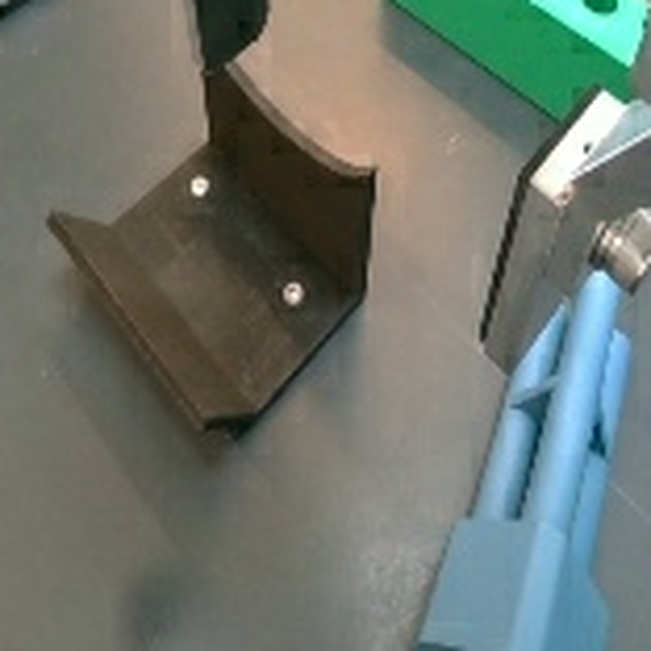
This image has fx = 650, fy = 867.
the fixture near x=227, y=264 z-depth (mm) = 342
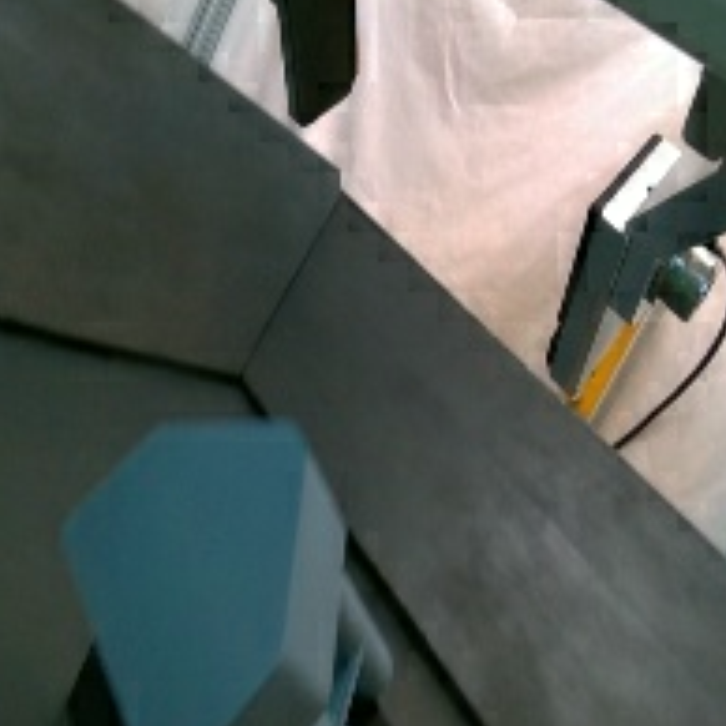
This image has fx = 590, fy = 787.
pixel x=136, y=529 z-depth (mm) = 154
